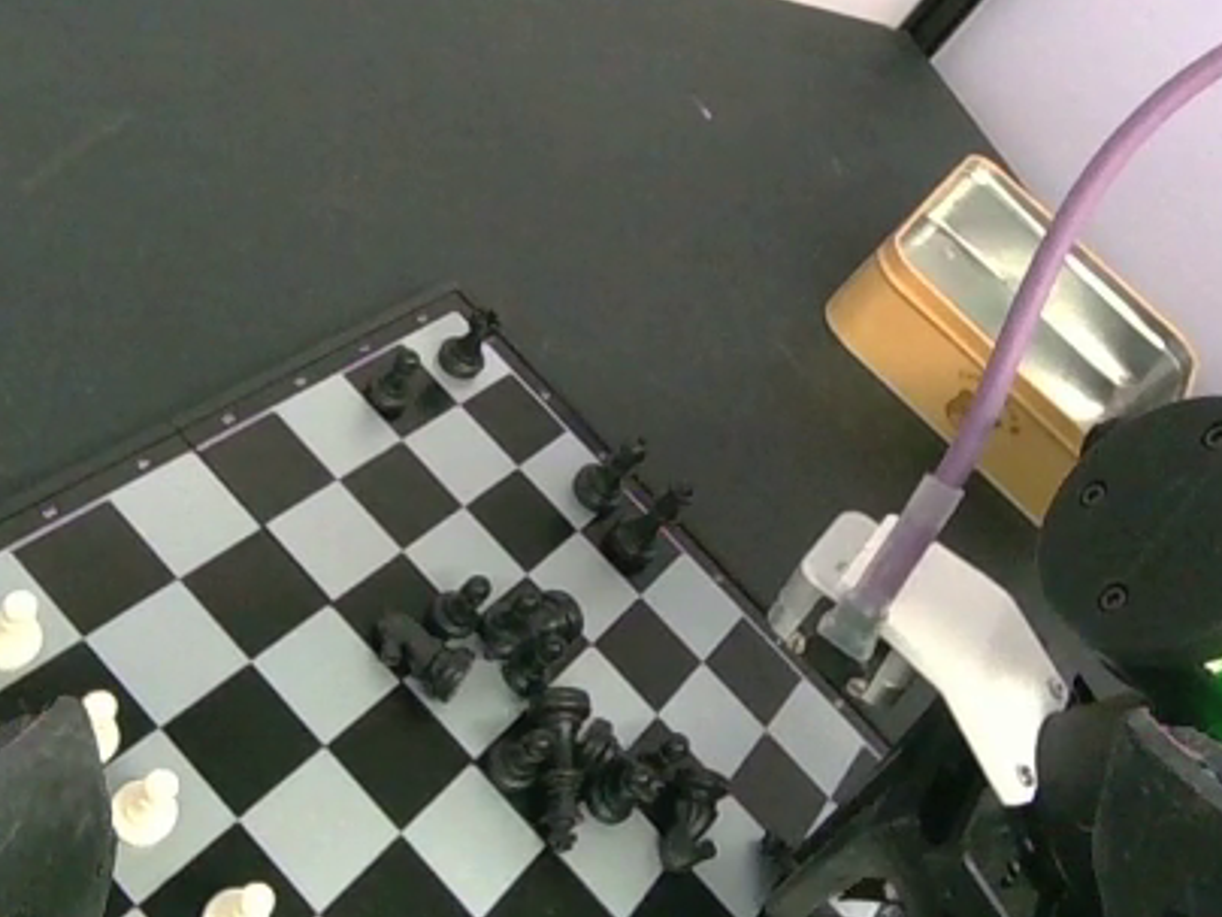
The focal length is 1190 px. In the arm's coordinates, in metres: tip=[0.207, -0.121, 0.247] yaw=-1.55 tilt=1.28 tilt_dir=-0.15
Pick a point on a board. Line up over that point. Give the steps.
Board: pixel (216, 567)
Where the gripper would land: below the image
Offset right in the image ~ -0.006 m
Offset up in the image ~ 0.158 m
Image right, in the arm's axes = (cos(yaw), sin(yaw)) = (cos(-1.55), sin(-1.55)) = (0.021, -1.000)
Image up, in the arm's axes = (-sin(yaw), cos(yaw)) = (1.000, 0.021)
Move = offset right * image right + offset up * image up = -0.006 * (0.021, -1.000) + 0.158 * (1.000, 0.021) = (0.158, 0.009) m
New position = tip + move = (0.207, -0.121) + (0.158, 0.009) = (0.365, -0.112) m
Distance to move = sqrt(0.158**2 + 0.009**2) = 0.158 m
Lined up to begin with (within 0.02 m)? 0.158 >= 0.02, so no
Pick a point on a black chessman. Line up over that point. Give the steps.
Black chessman: pixel (409, 649)
Where the gripper would land: below the image
Offset right in the image ~ 0.053 m
Offset up in the image ~ 0.146 m
Image right, in the arm's axes = (cos(yaw), sin(yaw)) = (cos(-1.55), sin(-1.55)) = (0.021, -1.000)
Image up, in the arm's axes = (-sin(yaw), cos(yaw)) = (1.000, 0.021)
Move = offset right * image right + offset up * image up = 0.053 * (0.021, -1.000) + 0.146 * (1.000, 0.021) = (0.147, -0.050) m
New position = tip + move = (0.207, -0.121) + (0.147, -0.050) = (0.354, -0.171) m
Distance to move = sqrt(0.147**2 + (-0.050)**2) = 0.155 m
Lined up to begin with (within 0.02 m)? 0.155 >= 0.02, so no
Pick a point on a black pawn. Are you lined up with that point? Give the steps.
Black pawn: pixel (600, 482)
Where the gripper would land: below the image
Offset right in the image ~ 0.113 m
Offset up in the image ~ 0.232 m
Image right, in the arm's axes = (cos(yaw), sin(yaw)) = (cos(-1.55), sin(-1.55)) = (0.021, -1.000)
Image up, in the arm's axes = (-sin(yaw), cos(yaw)) = (1.000, 0.021)
Move = offset right * image right + offset up * image up = 0.113 * (0.021, -1.000) + 0.232 * (1.000, 0.021) = (0.234, -0.108) m
New position = tip + move = (0.207, -0.121) + (0.234, -0.108) = (0.441, -0.229) m
Distance to move = sqrt(0.234**2 + (-0.108)**2) = 0.258 m
Lined up (within 0.02 m)? 0.258 >= 0.02, so no
